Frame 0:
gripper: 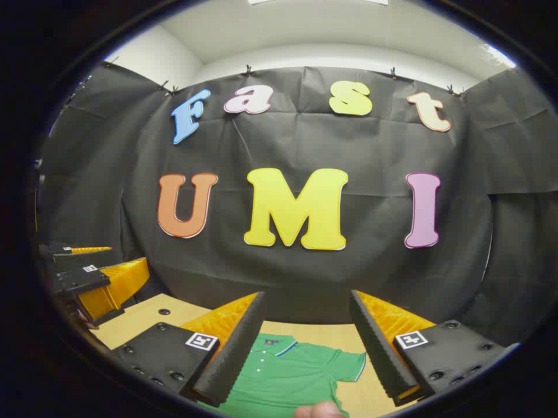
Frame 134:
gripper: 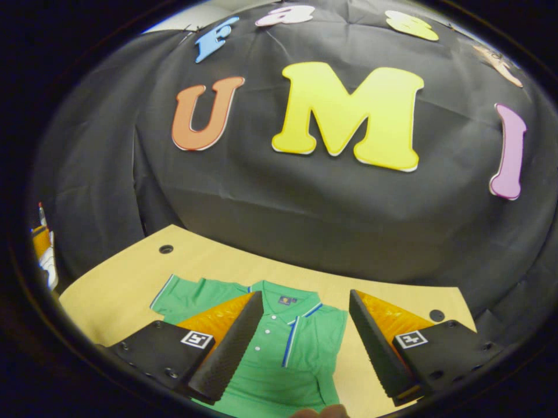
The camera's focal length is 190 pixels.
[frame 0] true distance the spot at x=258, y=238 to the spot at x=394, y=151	632 mm.
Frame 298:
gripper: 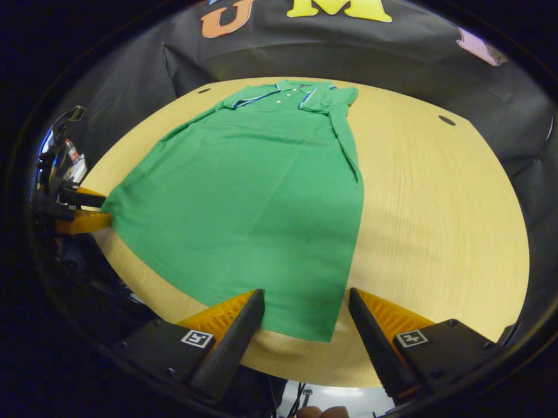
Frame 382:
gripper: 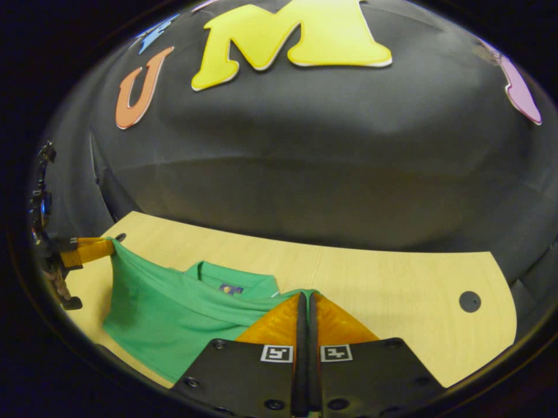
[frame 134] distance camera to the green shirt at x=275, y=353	246 mm.
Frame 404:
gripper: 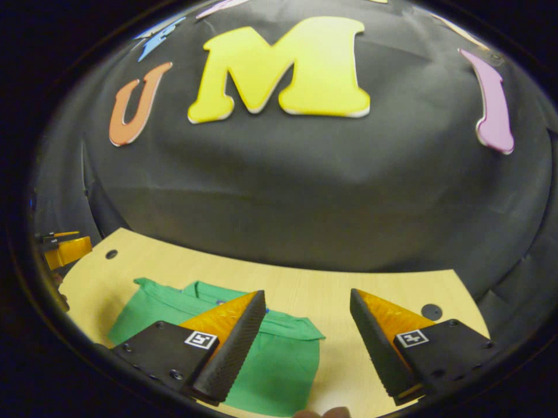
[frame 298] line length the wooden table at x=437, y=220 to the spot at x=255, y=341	219 mm.
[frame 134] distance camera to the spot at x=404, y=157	333 mm.
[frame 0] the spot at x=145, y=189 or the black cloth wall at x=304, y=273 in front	The black cloth wall at x=304, y=273.
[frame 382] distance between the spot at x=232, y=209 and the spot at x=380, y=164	292 mm.
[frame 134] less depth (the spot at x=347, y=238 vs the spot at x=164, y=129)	The spot at x=347, y=238.
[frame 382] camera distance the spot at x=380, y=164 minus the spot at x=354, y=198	-46 mm.
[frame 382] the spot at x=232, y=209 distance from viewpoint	381 mm.
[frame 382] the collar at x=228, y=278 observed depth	283 mm.
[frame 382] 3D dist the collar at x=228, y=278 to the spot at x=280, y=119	293 mm.
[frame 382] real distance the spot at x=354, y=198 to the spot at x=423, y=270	195 mm.
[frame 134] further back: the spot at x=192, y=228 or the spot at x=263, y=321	The spot at x=192, y=228.
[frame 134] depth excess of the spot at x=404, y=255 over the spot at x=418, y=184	65 mm.
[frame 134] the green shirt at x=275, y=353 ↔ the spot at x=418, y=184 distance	503 mm.
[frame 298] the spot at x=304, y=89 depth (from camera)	396 mm.
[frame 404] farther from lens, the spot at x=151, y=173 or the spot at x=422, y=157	The spot at x=151, y=173.
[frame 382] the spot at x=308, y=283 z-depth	267 mm.
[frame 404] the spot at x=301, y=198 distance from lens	324 mm.
